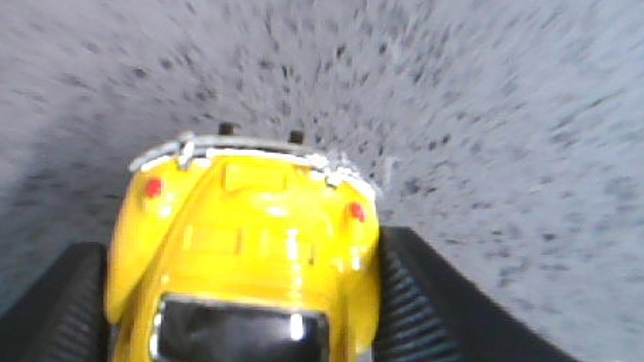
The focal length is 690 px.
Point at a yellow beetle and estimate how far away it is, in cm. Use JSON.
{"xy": [243, 294], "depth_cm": 10.1}
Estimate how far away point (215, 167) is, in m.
0.108
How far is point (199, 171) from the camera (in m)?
0.109
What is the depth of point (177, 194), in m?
0.107
